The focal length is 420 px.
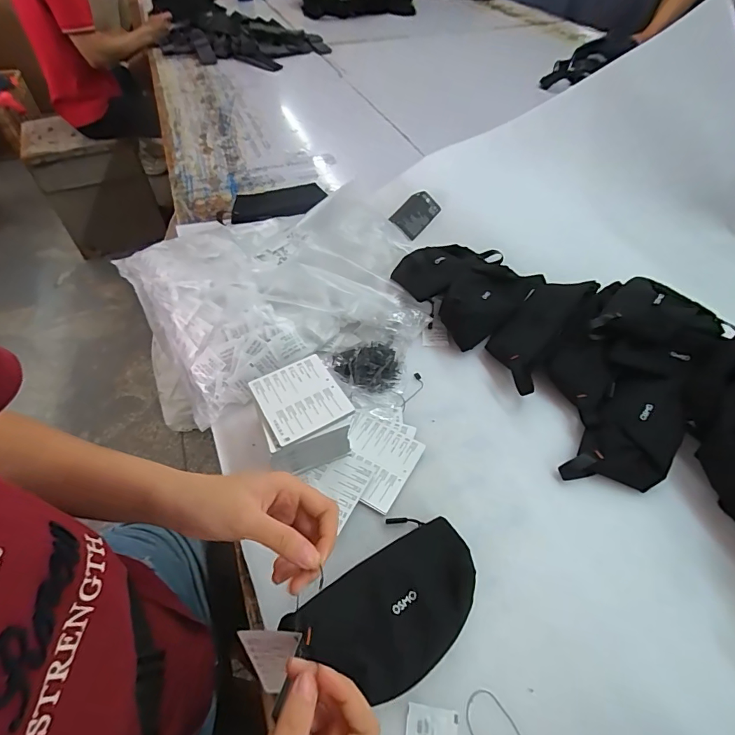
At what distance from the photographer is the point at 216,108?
1.221 m

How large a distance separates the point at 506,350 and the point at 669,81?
674mm

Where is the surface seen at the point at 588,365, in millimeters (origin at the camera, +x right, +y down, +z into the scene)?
(300, -2, 564)

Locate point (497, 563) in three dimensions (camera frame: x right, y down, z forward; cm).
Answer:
(13.8, 20.9, 44.1)

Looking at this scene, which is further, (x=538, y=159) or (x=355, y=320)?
(x=538, y=159)

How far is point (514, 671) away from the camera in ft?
1.240

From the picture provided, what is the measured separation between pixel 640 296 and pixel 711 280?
0.539 m

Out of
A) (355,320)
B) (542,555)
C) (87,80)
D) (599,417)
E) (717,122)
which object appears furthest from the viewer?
(87,80)

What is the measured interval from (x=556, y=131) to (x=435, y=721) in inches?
42.46

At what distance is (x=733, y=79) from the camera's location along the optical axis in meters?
0.739

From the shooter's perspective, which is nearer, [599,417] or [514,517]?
[514,517]

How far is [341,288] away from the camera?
0.598 meters

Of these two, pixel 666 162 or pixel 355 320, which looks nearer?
pixel 355 320

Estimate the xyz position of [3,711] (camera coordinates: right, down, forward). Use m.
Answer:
(-0.164, 0.155, 0.187)

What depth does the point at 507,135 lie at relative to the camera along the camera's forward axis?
936 mm

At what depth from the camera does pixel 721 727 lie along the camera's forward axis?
1.158ft

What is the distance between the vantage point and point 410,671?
1.107 ft

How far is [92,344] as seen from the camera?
1558mm

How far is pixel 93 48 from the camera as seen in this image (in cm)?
158.4

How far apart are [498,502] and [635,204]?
91.1 cm

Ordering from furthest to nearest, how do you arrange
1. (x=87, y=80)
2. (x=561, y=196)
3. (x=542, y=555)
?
(x=87, y=80)
(x=561, y=196)
(x=542, y=555)

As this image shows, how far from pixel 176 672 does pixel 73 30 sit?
1958mm

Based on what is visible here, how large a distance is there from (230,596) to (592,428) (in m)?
0.481
